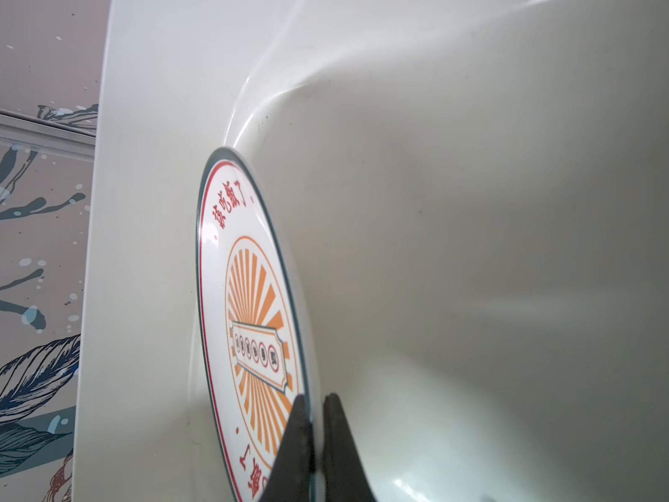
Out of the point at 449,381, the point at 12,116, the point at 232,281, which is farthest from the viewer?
the point at 12,116

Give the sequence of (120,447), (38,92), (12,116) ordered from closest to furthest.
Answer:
(120,447) < (38,92) < (12,116)

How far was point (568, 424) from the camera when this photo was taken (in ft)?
0.260

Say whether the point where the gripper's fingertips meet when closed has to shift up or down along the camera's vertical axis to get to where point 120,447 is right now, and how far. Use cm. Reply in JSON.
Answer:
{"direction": "down", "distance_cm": 8.8}

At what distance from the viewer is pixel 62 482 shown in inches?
19.56

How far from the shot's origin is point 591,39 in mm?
72

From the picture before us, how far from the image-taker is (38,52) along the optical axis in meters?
0.288

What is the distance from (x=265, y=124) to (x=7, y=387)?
64.6cm

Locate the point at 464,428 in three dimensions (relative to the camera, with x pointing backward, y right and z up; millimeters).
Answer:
(-97, 43, -55)

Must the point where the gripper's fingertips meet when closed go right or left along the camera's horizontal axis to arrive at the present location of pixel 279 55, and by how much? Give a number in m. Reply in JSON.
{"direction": "left", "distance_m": 0.021}

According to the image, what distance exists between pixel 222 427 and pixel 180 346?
0.077 meters

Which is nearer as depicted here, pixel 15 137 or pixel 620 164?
pixel 620 164

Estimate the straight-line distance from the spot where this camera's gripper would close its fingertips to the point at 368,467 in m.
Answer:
0.051

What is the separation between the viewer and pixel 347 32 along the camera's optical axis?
0.357ft

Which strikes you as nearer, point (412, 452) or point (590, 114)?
point (590, 114)

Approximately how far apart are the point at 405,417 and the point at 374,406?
1.4cm

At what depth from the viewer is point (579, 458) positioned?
78 millimetres

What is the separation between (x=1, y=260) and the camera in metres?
0.433

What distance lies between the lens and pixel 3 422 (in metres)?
0.442

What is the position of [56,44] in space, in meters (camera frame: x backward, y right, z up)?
(-0.275, -0.294, 0.205)

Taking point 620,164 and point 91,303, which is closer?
point 620,164

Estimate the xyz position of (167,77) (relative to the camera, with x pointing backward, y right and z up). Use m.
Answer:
(-0.158, -0.099, 0.096)

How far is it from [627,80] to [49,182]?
2.329 feet

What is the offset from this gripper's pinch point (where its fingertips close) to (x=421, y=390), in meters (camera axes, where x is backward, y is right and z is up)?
(-0.013, 0.039, 0.001)

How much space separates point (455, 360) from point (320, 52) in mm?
130

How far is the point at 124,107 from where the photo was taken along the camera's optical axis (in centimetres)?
16.3

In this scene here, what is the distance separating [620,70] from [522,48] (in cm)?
2.3
